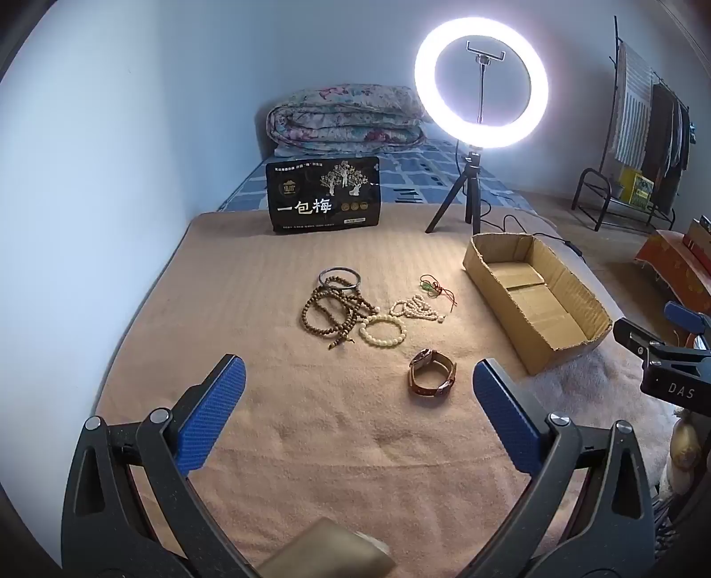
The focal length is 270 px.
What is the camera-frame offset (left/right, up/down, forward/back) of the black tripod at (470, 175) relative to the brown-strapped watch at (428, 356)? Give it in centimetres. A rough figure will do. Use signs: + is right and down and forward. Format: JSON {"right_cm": 14, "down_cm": -30, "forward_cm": 16}
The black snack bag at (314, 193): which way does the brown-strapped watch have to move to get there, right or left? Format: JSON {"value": "left"}
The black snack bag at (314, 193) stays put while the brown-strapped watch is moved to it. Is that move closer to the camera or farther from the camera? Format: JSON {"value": "farther"}
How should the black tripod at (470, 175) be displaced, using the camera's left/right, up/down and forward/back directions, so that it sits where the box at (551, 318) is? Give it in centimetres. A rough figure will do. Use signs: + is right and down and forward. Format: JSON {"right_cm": 10, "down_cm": 27, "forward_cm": -11}
